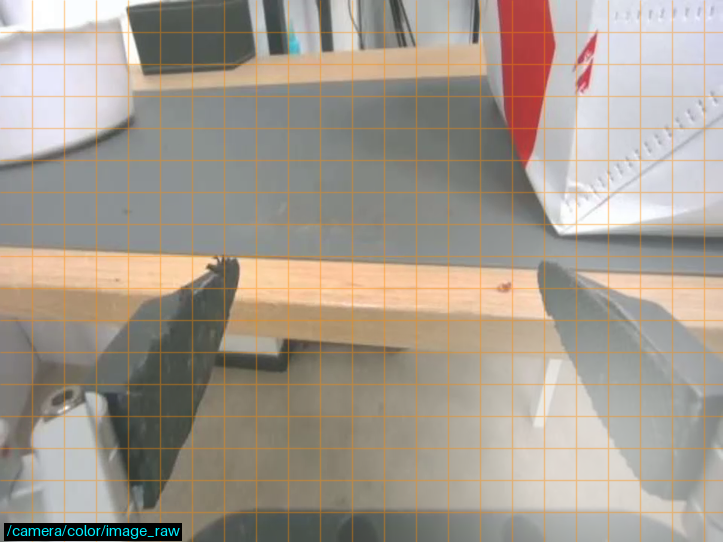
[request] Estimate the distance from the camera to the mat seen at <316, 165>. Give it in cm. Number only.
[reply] 35.5
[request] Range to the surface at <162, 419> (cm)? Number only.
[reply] 8.2
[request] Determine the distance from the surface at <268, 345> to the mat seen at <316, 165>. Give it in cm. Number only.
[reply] 99.6
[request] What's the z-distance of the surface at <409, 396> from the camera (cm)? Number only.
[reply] 118.0
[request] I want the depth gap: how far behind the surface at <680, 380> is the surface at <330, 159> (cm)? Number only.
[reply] 28.9
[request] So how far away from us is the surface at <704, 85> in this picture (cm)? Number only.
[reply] 20.5
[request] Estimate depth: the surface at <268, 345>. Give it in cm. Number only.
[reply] 127.1
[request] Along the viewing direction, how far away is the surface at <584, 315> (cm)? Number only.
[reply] 10.1
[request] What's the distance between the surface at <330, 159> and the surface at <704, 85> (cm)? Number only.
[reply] 27.3
